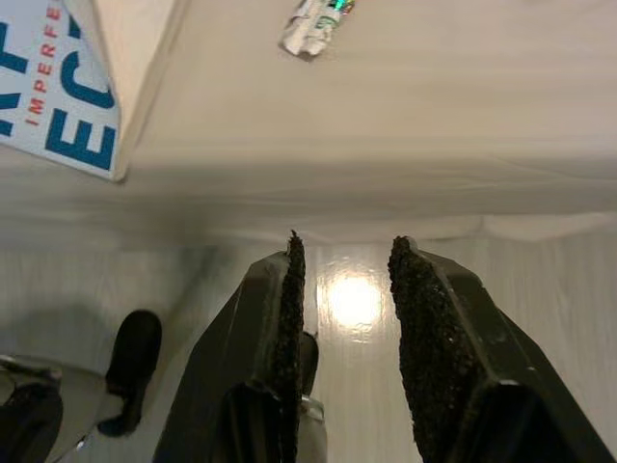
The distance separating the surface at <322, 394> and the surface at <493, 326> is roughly 623 millimeters.
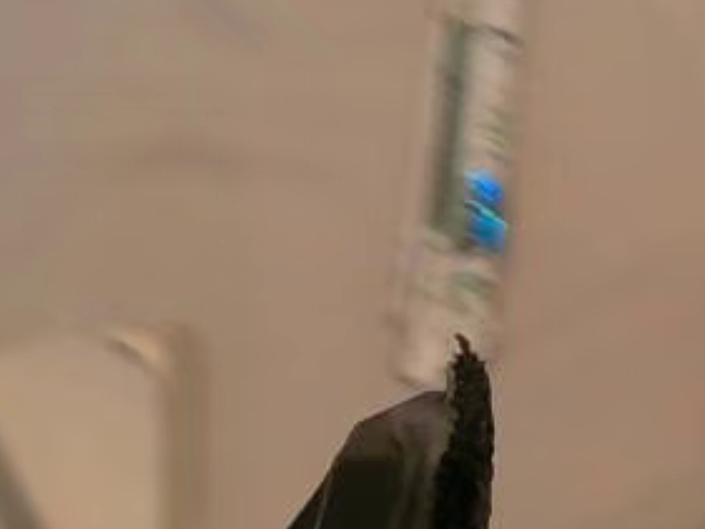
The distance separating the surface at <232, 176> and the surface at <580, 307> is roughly 116 millimeters.
